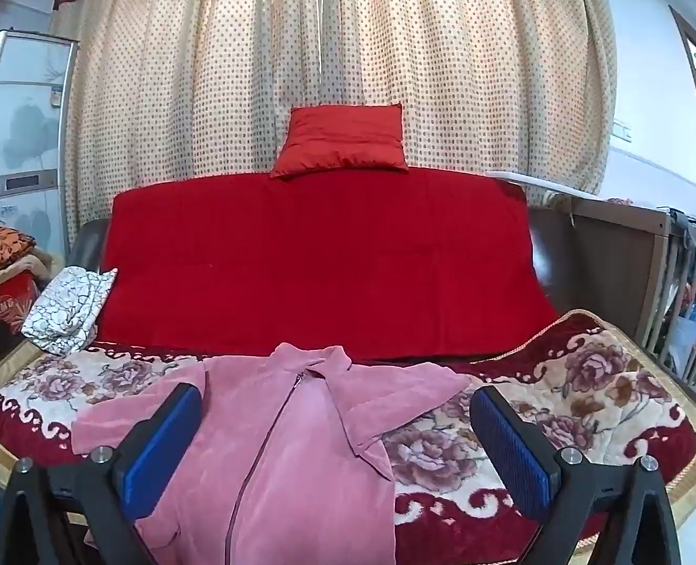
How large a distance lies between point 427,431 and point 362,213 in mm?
579

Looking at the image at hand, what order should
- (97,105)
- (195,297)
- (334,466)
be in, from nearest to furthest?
(334,466), (195,297), (97,105)

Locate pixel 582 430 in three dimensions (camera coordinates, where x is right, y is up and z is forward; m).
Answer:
(0.432, -0.265, 0.427)

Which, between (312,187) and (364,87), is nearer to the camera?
(312,187)

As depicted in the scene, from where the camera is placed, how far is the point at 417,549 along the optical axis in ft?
0.902

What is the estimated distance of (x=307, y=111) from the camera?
1.051 metres

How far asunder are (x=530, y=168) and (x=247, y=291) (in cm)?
110.1

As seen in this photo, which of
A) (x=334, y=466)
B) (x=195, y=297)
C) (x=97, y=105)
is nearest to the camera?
(x=334, y=466)

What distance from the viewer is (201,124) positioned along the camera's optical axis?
3.349 feet

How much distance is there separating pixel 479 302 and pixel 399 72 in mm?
866

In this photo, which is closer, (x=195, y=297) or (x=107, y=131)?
(x=195, y=297)

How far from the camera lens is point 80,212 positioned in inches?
42.44

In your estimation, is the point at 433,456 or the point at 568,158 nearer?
the point at 433,456

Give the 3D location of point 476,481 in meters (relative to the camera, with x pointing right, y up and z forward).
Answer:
(0.180, -0.271, 0.356)

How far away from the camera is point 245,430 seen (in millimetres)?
453

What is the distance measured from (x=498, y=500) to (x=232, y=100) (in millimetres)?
1335

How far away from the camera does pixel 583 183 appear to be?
1.042 meters

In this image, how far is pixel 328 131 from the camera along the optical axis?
969mm

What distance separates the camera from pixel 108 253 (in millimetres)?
876

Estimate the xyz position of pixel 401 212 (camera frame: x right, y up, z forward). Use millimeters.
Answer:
(145, 188, 847)

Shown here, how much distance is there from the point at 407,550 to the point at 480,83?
134.3 centimetres

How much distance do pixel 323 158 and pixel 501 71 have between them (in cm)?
79.4

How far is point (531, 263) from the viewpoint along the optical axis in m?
0.846
